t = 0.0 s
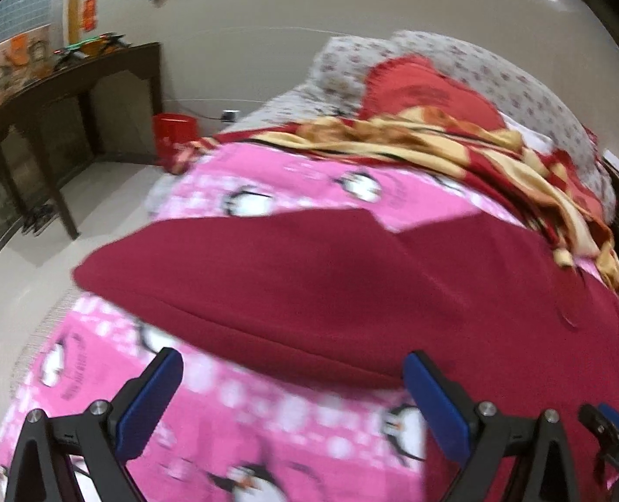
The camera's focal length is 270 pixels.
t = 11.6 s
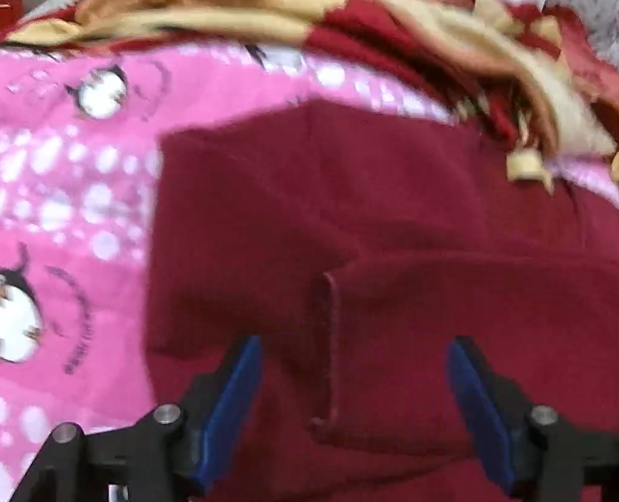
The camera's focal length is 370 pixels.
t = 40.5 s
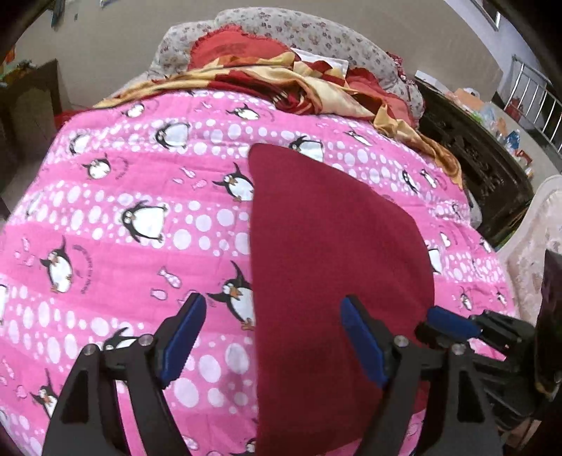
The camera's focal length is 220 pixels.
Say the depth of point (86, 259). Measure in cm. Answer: About 15.4cm.
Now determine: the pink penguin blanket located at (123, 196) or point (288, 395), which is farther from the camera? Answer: The pink penguin blanket located at (123, 196).
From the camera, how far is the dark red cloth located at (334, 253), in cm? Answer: About 15.4cm.
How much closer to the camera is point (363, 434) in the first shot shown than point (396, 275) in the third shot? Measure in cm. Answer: 2.9cm.
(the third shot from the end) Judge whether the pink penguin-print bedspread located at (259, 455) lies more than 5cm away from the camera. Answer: Yes.
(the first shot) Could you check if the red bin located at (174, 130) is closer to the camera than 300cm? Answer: Yes.
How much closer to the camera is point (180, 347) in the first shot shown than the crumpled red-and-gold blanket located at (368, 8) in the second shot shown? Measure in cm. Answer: 11.7cm.
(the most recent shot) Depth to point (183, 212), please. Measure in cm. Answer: About 21.7cm.
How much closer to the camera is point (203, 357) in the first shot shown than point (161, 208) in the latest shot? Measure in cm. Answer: 6.8cm.
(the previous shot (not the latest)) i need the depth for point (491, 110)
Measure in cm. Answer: About 23.9cm.
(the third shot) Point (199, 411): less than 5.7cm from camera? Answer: No.
